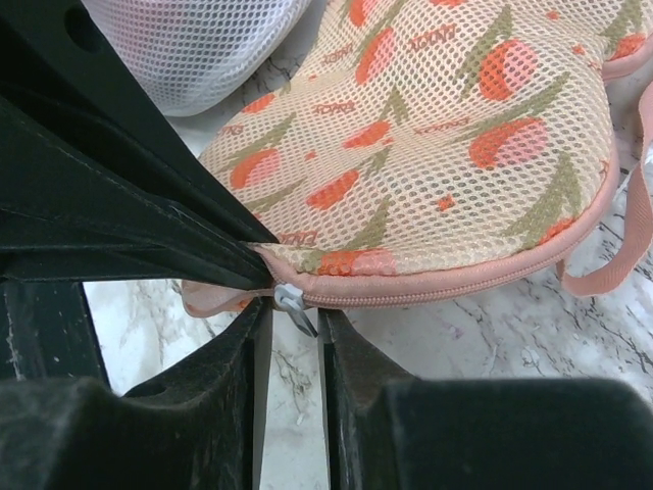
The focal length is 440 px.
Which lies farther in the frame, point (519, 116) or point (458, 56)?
point (458, 56)

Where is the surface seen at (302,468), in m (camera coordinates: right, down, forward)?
(-0.012, 0.109, 0.215)

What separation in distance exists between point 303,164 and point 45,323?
241 millimetres

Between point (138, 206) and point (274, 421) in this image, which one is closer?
point (138, 206)

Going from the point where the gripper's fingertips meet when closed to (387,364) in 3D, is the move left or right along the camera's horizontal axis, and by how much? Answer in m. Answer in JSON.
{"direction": "right", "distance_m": 0.023}

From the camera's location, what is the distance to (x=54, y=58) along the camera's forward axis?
8.3 centimetres

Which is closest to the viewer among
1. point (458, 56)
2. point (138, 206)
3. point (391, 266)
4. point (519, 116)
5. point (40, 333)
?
point (138, 206)

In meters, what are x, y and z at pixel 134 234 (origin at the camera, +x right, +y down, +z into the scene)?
(-0.044, -0.002, 0.100)

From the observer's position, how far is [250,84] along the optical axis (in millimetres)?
311

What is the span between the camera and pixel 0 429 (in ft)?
0.10

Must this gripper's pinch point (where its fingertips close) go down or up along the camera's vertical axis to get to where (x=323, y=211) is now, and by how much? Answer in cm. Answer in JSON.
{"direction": "up", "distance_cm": 3.1}

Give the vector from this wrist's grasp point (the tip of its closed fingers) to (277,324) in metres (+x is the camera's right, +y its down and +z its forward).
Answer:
(-0.016, 0.025, 0.096)

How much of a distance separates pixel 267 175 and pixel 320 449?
0.14 m

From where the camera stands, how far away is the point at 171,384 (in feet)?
0.24

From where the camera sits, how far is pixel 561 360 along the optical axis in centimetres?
19.3

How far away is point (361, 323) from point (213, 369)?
0.15m

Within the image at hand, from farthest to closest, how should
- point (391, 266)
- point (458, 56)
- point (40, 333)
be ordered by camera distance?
point (40, 333) → point (458, 56) → point (391, 266)

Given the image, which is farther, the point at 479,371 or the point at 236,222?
the point at 479,371

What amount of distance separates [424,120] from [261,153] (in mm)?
71

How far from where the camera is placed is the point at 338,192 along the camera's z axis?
0.15 metres

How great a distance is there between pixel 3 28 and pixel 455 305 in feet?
0.64

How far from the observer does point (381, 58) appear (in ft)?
0.68

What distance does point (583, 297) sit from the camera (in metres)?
0.20

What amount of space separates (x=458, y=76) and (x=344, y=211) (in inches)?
3.27

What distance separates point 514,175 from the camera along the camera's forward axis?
0.443 feet

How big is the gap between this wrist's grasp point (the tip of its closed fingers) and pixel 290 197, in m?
0.04

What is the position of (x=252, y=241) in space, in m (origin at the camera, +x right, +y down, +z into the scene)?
(-0.022, -0.001, 0.132)
